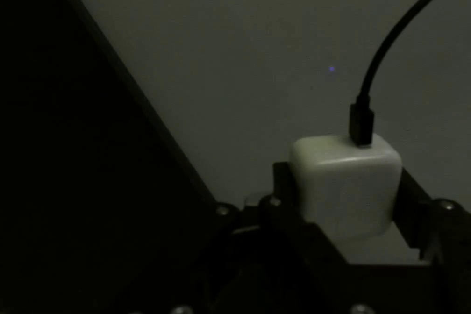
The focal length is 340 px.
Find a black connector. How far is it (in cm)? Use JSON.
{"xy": [361, 114], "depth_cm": 14.4}
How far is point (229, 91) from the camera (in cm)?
21.7
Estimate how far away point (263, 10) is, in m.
0.20
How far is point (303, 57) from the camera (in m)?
0.20
